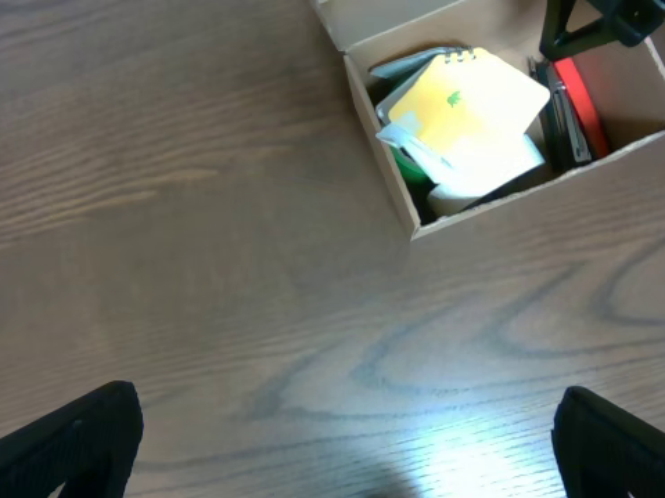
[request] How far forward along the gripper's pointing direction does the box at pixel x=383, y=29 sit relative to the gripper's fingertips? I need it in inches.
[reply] 11.0 inches.
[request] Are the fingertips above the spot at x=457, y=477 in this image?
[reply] Yes.
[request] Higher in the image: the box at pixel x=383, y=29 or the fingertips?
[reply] The box at pixel x=383, y=29.
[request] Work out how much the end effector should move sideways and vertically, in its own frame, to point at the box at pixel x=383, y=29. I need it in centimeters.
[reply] Right 2.8 centimeters and up 7.3 centimeters.
